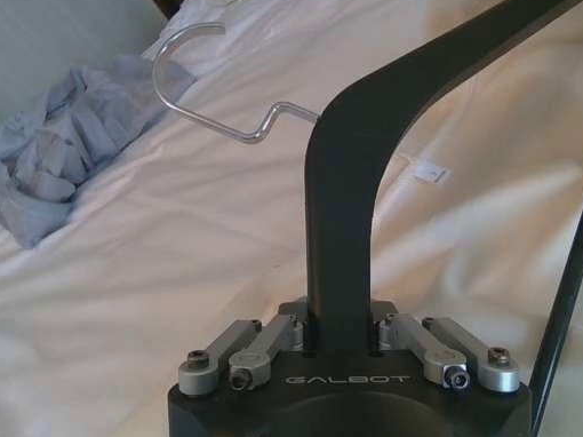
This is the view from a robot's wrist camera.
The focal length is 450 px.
the spot at pixel x=181, y=320/the spot at pixel x=130, y=2 farther from lens: spot at pixel x=130, y=2
distance to the spot at pixel x=549, y=61 minus distance to the spot at pixel x=333, y=331 (mm): 107
the spot at pixel x=64, y=352 distance to camera (mm): 393
the spot at pixel x=116, y=398 z distance from camera (mm): 321
